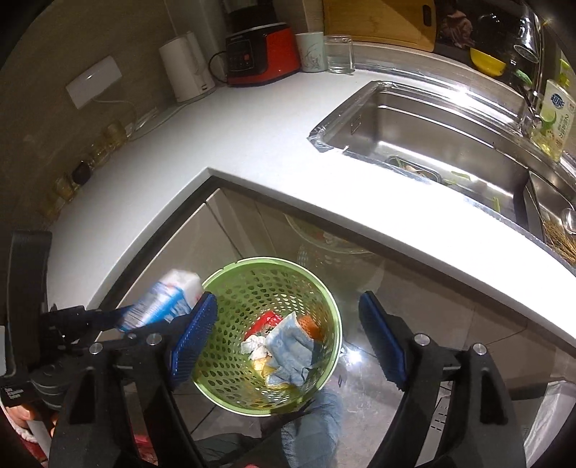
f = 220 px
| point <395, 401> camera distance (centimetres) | 66.3 |
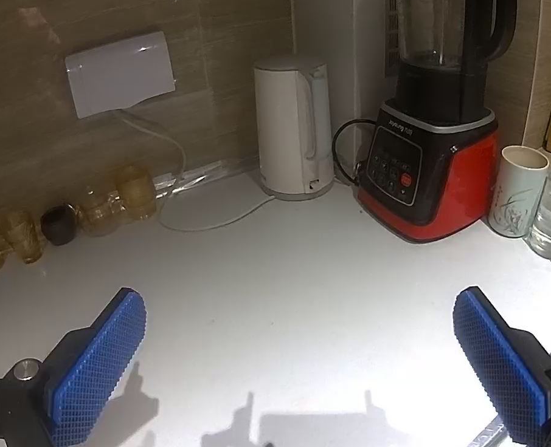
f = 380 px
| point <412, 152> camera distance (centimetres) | 52.2 |
